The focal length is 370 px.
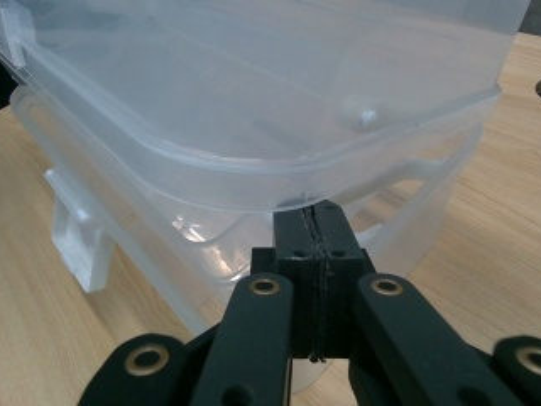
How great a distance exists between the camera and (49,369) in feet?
0.826

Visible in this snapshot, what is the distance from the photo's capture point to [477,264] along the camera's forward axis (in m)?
0.245

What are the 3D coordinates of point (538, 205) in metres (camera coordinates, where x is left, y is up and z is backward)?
(-0.196, -0.002, -0.266)

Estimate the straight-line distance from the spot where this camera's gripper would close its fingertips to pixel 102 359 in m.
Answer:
0.210

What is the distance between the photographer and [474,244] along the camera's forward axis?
25.5 centimetres

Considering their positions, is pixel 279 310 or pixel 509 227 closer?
pixel 279 310

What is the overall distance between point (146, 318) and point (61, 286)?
3.40 inches

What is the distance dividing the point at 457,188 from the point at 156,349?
285 mm

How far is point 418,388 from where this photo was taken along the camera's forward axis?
0.050 metres

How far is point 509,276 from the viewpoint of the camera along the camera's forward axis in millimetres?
237

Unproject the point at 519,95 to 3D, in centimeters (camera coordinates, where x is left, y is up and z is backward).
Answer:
(-23.6, 10.2, -34.3)

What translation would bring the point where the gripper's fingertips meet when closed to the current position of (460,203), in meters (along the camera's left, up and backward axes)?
(-0.136, 0.008, -0.167)

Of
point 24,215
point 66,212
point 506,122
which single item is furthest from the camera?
point 24,215

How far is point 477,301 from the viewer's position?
0.754 ft

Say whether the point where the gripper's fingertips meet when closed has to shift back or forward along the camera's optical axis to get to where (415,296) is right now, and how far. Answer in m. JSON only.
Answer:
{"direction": "back", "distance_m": 0.043}

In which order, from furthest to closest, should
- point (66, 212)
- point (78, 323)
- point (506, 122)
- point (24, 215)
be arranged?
point (24, 215)
point (506, 122)
point (78, 323)
point (66, 212)

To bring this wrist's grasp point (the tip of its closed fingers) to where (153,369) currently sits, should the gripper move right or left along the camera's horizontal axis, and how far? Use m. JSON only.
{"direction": "left", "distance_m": 0.027}

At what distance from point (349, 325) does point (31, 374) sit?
265mm

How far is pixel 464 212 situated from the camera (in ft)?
0.896

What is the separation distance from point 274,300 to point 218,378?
21mm

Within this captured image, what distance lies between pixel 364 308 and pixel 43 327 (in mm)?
288

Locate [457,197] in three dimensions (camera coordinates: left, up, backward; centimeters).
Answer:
(-14.5, 0.5, -28.3)

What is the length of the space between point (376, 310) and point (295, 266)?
0.022 metres

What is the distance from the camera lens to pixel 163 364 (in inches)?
2.23

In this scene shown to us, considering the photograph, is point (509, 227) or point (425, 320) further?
point (509, 227)

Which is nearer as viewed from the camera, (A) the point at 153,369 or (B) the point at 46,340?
(A) the point at 153,369

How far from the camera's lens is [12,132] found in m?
0.460
